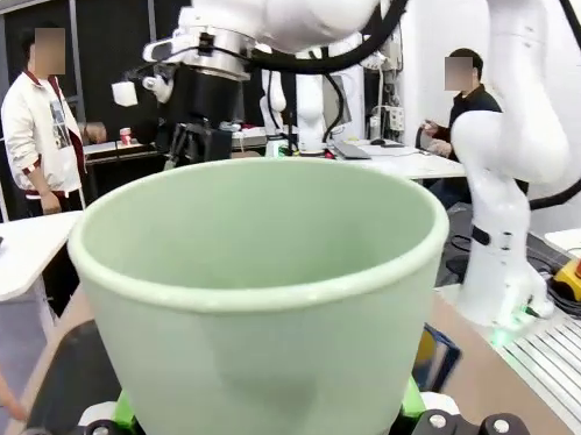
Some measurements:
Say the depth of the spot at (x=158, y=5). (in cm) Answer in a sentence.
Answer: The range from the camera to the spot at (x=158, y=5) is 401 centimetres.
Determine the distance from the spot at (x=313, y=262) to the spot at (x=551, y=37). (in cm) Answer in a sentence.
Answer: Between the spot at (x=313, y=262) and the spot at (x=551, y=37), the distance is 328 centimetres.
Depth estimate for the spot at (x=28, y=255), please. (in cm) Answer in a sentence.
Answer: The spot at (x=28, y=255) lies at roughly 89 centimetres from the camera.
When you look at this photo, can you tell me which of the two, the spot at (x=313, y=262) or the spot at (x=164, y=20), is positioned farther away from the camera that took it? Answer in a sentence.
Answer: Between the spot at (x=164, y=20) and the spot at (x=313, y=262), the one that lies farther from the camera is the spot at (x=164, y=20).
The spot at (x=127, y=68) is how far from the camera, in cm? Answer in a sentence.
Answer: In camera coordinates, the spot at (x=127, y=68) has a depth of 414 centimetres.
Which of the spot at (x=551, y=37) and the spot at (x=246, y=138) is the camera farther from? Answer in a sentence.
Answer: Between the spot at (x=246, y=138) and the spot at (x=551, y=37), the one that lies farther from the camera is the spot at (x=246, y=138).
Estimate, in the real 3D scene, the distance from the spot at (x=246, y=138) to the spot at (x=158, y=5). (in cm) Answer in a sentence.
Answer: The 3D distance between the spot at (x=246, y=138) and the spot at (x=158, y=5) comes to 202 centimetres.
